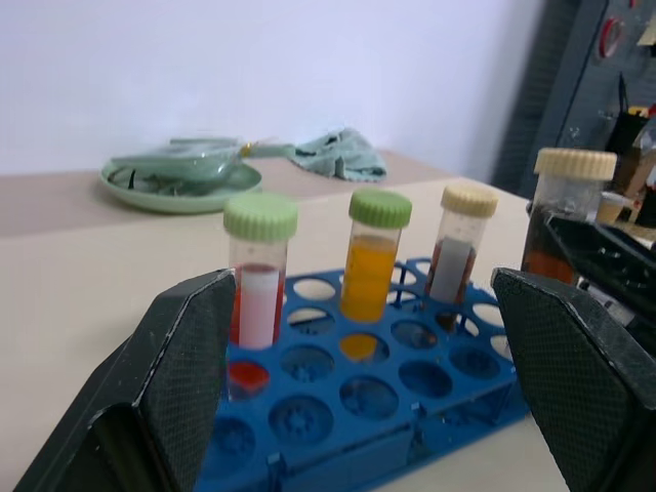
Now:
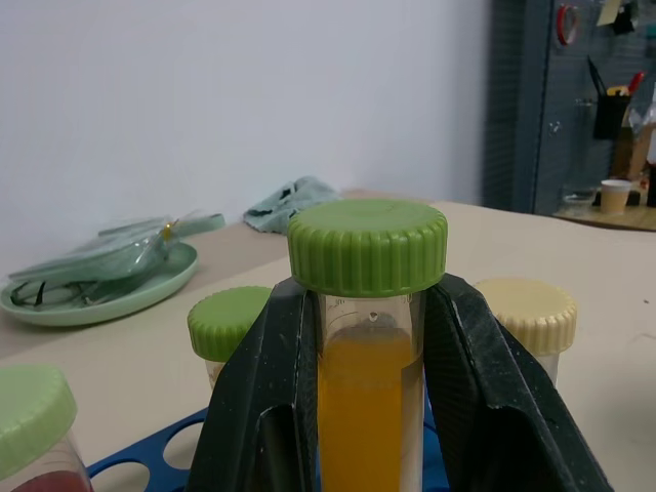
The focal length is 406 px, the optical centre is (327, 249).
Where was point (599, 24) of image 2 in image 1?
[639, 43]
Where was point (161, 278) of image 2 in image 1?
[227, 190]
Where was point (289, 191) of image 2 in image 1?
[335, 139]
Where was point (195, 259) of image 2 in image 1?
[260, 181]
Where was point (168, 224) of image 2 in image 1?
[248, 145]
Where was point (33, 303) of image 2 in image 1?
[126, 187]
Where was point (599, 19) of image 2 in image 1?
[640, 39]
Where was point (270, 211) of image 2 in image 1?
[313, 154]
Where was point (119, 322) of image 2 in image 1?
[200, 216]
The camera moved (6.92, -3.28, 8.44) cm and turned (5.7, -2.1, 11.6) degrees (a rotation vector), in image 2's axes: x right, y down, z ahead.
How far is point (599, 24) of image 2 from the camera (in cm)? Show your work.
Match in image 1: (639, 43)
Lens distortion: too large to triangulate
Estimated depth ≈ 110.7 cm
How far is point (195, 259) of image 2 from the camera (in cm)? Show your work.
Match in image 1: (260, 181)
Lens distortion: small
Without the rotation = (260, 181) rotated by (-5.7, 2.1, -11.6) degrees = (268, 235)
Parallax in x = 268 − 195 = 73 px
Pixels from centre = 268 − 327 = -59 px
Depth = (focal length × move right − pixels from centre × move ahead) / parallax = (406 × 6.92 − (-59) × 8.44) / 73 = (2809.52 − (-497.96)) / 73 = 3307.48 / 73 = 45.3 cm
